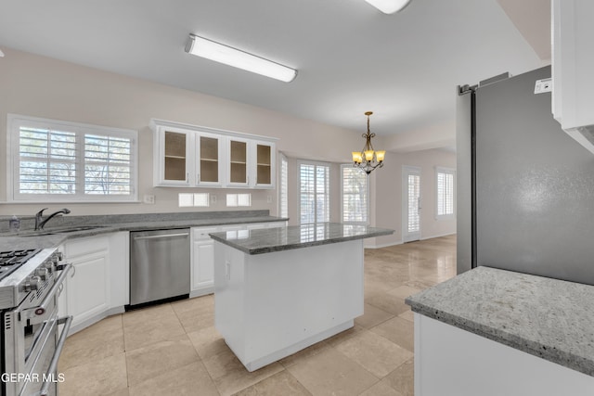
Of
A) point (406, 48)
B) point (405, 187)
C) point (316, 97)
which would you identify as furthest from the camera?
point (405, 187)

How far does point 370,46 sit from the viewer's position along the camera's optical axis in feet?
8.39

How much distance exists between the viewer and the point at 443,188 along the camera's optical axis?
7988 millimetres

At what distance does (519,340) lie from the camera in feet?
2.06

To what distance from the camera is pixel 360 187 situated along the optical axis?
6059 mm

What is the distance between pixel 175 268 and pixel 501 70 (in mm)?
4390

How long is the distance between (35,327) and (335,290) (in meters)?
1.81

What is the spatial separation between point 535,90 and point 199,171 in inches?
130

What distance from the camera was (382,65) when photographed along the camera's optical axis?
9.53 feet

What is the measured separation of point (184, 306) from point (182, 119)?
95.6 inches

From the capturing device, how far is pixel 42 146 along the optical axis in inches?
108

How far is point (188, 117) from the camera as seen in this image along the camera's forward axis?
362cm

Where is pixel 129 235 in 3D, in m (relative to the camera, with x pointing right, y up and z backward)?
(-1.78, -0.39, -2.74)

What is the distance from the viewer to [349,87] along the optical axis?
3500 mm

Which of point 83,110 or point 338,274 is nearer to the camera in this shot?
point 338,274

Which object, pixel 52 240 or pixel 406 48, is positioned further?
pixel 406 48

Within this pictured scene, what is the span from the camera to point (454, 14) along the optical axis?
2.10 m

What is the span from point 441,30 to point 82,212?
410 cm

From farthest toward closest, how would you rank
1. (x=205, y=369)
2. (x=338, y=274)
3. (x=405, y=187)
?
(x=405, y=187) > (x=338, y=274) > (x=205, y=369)

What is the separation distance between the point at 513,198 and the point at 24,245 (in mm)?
2901

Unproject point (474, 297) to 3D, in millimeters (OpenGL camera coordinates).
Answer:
(592, -331, -859)

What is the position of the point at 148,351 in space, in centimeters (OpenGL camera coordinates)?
(-117, -121, -204)

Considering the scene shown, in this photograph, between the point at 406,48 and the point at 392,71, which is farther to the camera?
the point at 392,71
